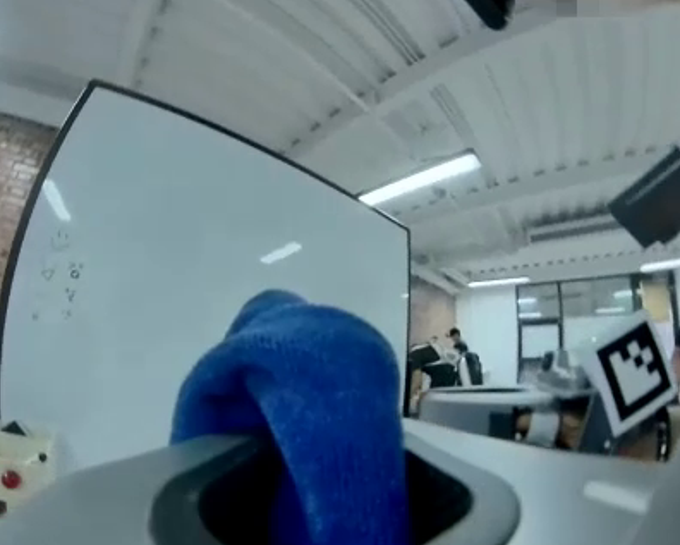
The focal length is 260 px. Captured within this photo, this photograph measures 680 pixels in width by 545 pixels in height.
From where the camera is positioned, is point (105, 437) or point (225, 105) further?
point (225, 105)

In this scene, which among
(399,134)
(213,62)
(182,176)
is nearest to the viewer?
(182,176)

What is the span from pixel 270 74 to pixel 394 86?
0.854 meters

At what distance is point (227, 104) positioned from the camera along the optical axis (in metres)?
1.815

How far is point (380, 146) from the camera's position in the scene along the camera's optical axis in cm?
216.8

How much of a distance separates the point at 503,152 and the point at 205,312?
2.588 meters

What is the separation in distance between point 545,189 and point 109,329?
10.495 ft

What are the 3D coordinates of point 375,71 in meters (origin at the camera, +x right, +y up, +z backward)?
(0.255, 1.389, -1.584)

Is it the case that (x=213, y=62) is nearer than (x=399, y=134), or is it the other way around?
(x=213, y=62)

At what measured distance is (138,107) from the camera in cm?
47.2

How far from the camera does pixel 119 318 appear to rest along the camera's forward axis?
41.2 cm

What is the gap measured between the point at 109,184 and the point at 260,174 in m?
0.392

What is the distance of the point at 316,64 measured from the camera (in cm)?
145.5

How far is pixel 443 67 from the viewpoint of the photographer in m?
1.337

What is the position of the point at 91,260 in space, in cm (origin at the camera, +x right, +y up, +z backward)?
(-47.6, 3.4, -38.5)

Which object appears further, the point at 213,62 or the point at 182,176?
the point at 213,62

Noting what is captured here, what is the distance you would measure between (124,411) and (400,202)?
2949 millimetres

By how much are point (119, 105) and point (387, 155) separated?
214.4 cm

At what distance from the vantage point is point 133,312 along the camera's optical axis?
0.435m

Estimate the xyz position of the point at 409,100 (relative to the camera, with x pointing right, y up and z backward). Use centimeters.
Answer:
(47.6, 116.8, -160.5)

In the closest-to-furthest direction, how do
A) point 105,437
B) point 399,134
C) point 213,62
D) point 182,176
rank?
point 105,437, point 182,176, point 213,62, point 399,134

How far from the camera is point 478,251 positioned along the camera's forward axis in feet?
11.164

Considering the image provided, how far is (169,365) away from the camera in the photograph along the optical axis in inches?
18.48
